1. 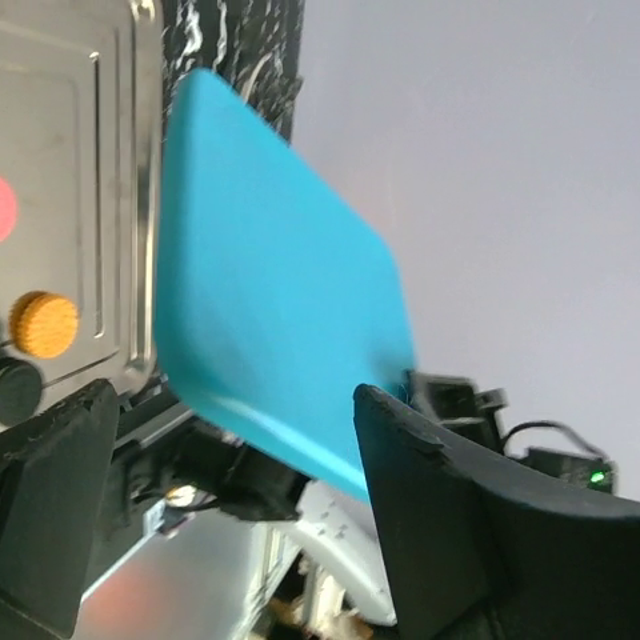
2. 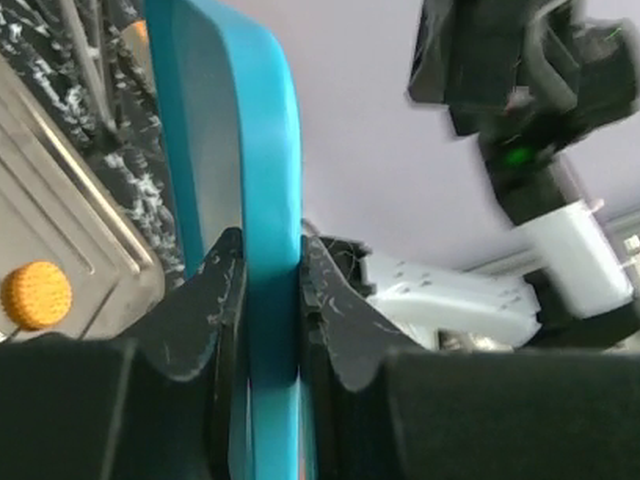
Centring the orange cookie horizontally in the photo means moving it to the right.
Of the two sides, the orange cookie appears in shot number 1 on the left.
